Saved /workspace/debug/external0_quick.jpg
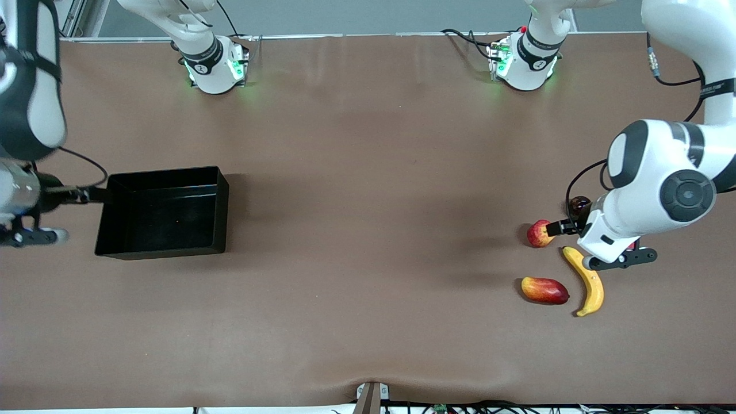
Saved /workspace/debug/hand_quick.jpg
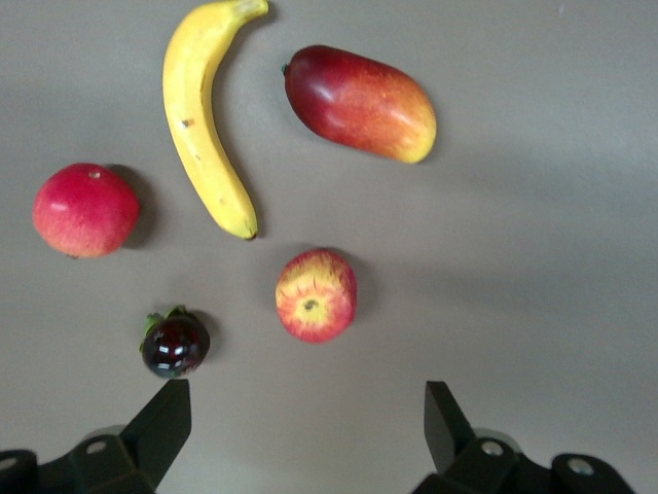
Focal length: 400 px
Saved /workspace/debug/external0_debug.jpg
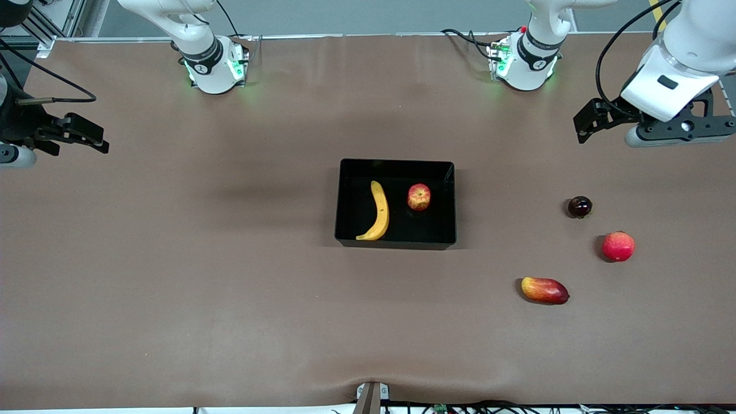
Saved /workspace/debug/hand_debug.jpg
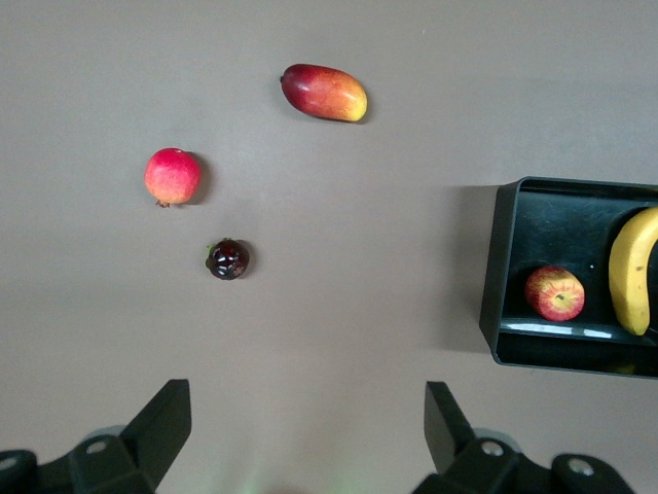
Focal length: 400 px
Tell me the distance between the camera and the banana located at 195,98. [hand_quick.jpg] The banana located at 195,98 is at a depth of 30.9 cm.
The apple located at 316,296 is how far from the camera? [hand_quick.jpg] Relative to the camera, the apple located at 316,296 sits at a depth of 31.3 cm.
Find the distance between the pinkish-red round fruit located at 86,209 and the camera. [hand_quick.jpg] The z-distance from the camera to the pinkish-red round fruit located at 86,209 is 31.1 cm.
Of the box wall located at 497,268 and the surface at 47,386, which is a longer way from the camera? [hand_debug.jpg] Of the two, the box wall located at 497,268 and the surface at 47,386, the farther is the surface at 47,386.
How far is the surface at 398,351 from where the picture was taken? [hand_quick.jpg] Relative to the camera, the surface at 398,351 sits at a depth of 39.0 cm.
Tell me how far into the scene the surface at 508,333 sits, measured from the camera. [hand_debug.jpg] The camera is separated from the surface at 508,333 by 60.7 cm.
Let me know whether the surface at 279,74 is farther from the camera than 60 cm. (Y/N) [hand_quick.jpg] N
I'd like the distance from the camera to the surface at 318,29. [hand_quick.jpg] Relative to the camera, the surface at 318,29 sits at a depth of 31.5 cm.
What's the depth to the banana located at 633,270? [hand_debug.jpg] From where the picture was taken, the banana located at 633,270 is about 53.9 cm away.
